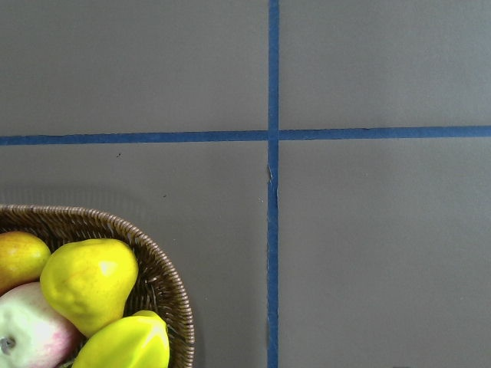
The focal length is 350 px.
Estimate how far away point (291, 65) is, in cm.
34.8
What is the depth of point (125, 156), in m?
0.36
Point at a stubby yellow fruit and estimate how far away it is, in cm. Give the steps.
Position in the image: (89, 275)
Opposite edges: (58, 248), (123, 305)
Size in the image = sqrt((123 - 58)**2 + (305 - 248)**2) = 86 px
Physical size ~ 7.4 cm
Distance = focal length * physical size / size in the image = 350 * 7.4 / 86 = 30.1 cm
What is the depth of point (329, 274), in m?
0.34
